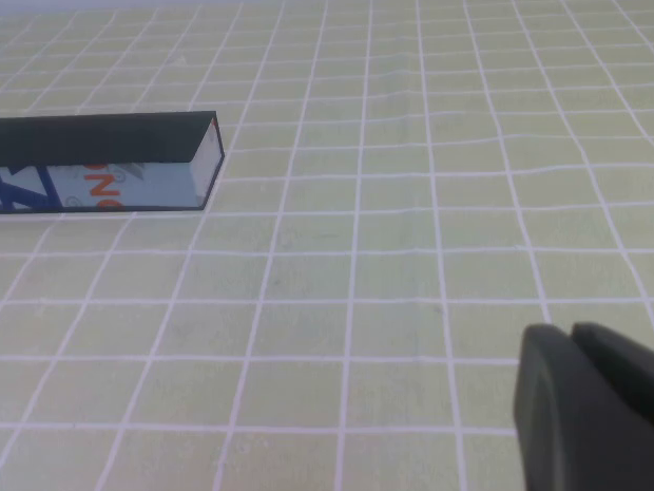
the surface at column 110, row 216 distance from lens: 16.6 inches
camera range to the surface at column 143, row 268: 14.9 inches
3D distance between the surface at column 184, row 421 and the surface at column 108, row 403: 1.6 inches
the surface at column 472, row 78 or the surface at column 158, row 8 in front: the surface at column 472, row 78
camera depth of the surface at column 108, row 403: 11.8 inches
